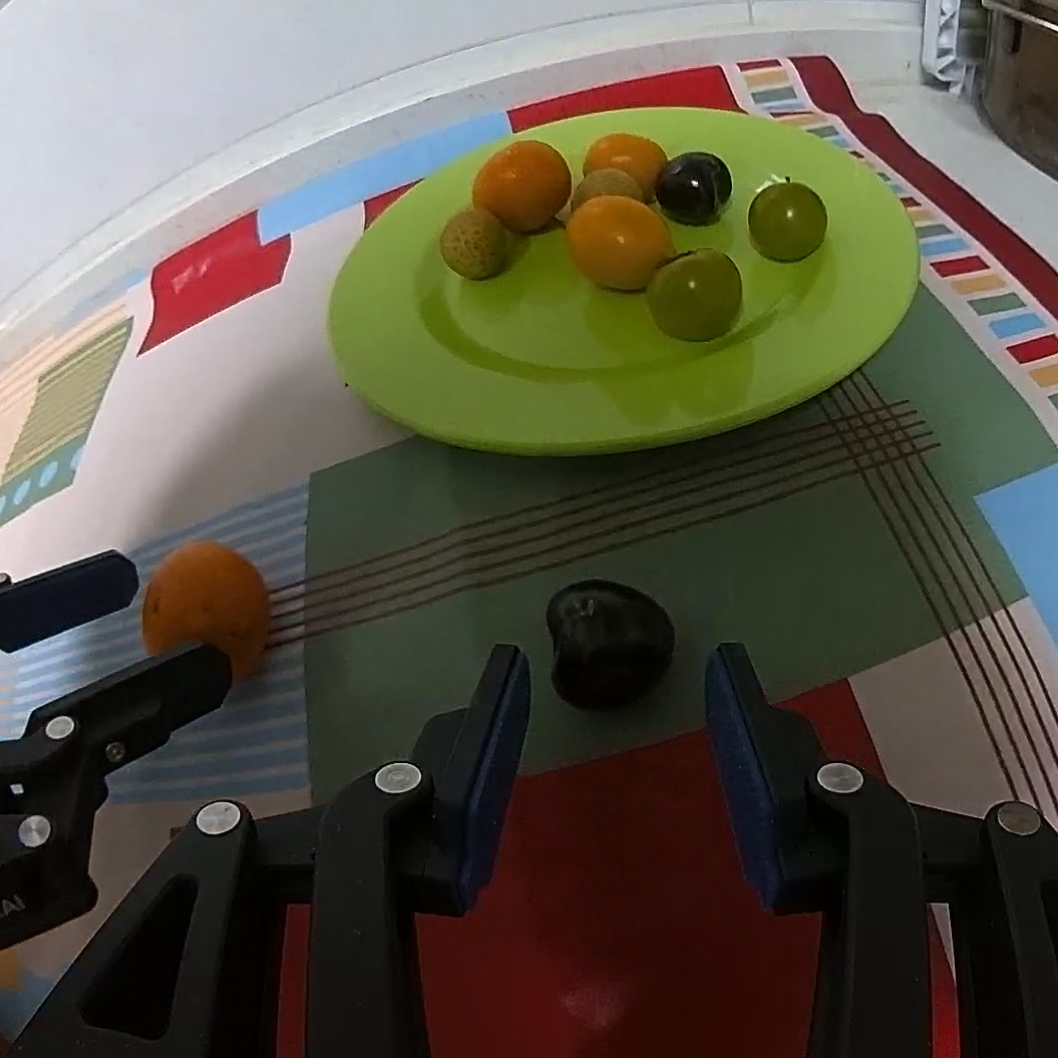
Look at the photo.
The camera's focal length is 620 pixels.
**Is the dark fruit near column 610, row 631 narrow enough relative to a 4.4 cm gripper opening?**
Yes

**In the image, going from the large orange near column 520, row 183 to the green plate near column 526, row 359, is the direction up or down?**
down

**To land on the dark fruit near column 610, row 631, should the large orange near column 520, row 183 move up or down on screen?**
down

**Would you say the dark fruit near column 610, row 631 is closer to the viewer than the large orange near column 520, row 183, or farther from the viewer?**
closer

